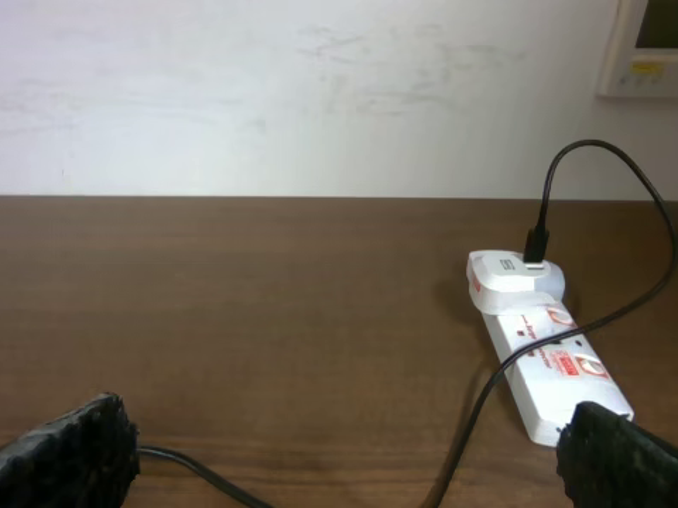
The camera sees the spot at pixel 238,412 at a depth of 12.2 inches.
From the lens, the spot at pixel 31,218 is about 22.4 inches away.
Of the pair the spot at pixel 41,82 and the spot at pixel 636,390, the one farther out is the spot at pixel 41,82.
In this image, the depth of the spot at pixel 414,130 is roughly 23.0 inches.
